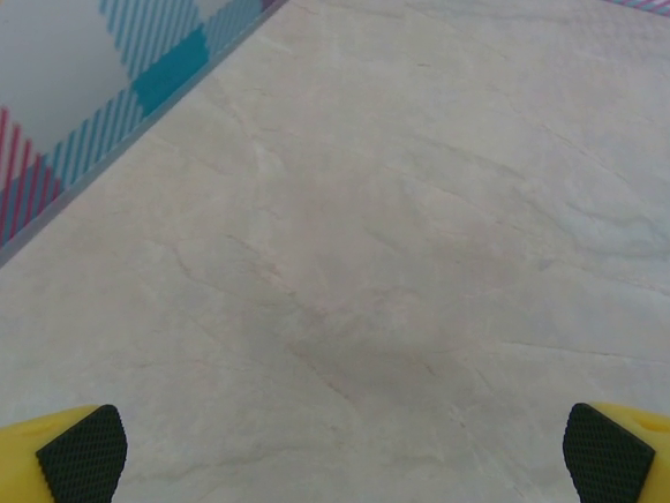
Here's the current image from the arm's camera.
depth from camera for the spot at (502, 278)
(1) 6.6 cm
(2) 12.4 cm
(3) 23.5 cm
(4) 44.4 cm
(3) 23.5 cm
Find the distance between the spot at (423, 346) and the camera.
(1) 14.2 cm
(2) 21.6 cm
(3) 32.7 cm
(2) 21.6 cm
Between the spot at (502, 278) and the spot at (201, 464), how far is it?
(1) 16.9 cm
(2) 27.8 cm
(1) 16.9 cm
